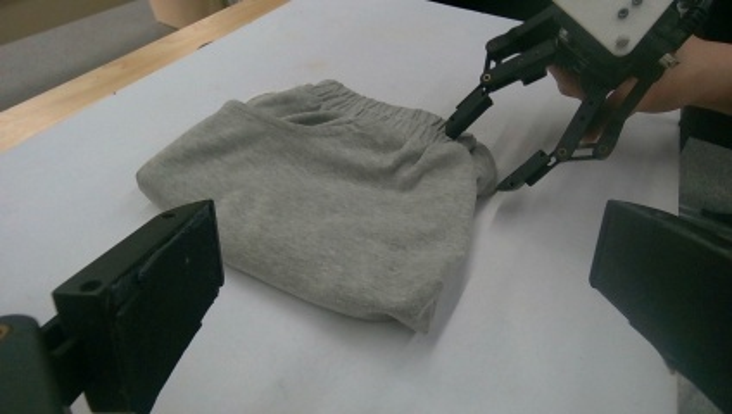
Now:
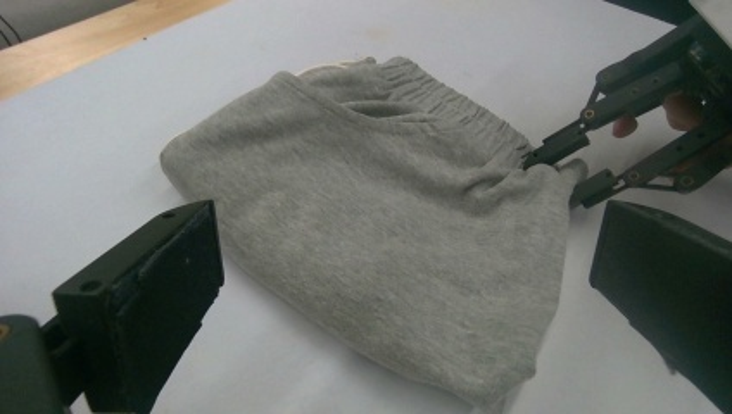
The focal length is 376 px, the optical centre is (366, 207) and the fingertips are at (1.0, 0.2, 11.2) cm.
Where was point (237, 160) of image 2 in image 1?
[200, 171]
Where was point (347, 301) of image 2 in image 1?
[298, 261]
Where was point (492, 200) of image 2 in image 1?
[415, 177]
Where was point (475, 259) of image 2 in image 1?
[402, 224]
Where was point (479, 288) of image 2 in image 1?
[404, 245]
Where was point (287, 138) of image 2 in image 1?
[240, 151]
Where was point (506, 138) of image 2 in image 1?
[420, 121]
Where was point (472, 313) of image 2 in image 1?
[399, 261]
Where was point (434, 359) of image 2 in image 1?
[367, 290]
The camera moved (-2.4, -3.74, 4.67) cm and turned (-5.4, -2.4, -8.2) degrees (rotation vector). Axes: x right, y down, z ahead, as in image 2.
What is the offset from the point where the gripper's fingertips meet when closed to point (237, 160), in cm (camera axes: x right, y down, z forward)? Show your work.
Match in image 1: (200, 171)
Lens distortion: small
Corrected for the turn = (200, 171) rotated by (5.4, 2.4, 8.2) degrees = (225, 114)
Disparity in y = 114 - 160 = -46 px
Pixels from centre = 114 - 207 = -93 px
Depth = (focal length × move down - pixels from centre × move ahead) / disparity = (376 × (-3.74) - (-93) × 4.67) / (-46) = (-1406.24 - (-434.31)) / (-46) = -971.93 / (-46) = 21.1 cm
Right of the camera = (x - centre x) × depth / focal length = (237 - 366) × 21.1 / 376 = -7.2 cm
Down from the camera = (y - centre y) × depth / focal length = (160 - 207) × 21.1 / 376 = -2.6 cm
Offset = (right, down, depth) - fingertips = (-7.2, -2.6, 21.1) - (1.0, 0.2, 11.2) = (-8.2, -2.8, 9.9) cm
If I closed now, would that point be between the fingertips? no
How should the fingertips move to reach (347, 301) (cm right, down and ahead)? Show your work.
Match in image 1: (298, 261)
Lens distortion: small
Corrected for the turn = (298, 261) rotated by (5.4, 2.4, 8.2) degrees = (310, 216)
Disparity in y = 216 - 301 = -85 px
Pixels from centre = 216 - 207 = 9 px
Depth = (focal length × move down - pixels from centre × move ahead) / disparity = (376 × (-3.74) - 9 × 4.67) / (-85) = (-1406.24 - 42.03) / (-85) = -1448.27 / (-85) = 17.0 cm
Right of the camera = (x - centre x) × depth / focal length = (347 - 366) × 17.0 / 376 = -0.9 cm
Down from the camera = (y - centre y) × depth / focal length = (301 - 207) × 17.0 / 376 = 4.2 cm
Offset = (right, down, depth) - fingertips = (-0.9, 4.2, 17.0) - (1.0, 0.2, 11.2) = (-1.9, 4.0, 5.8) cm
If I closed now, would that point be between the fingertips? no
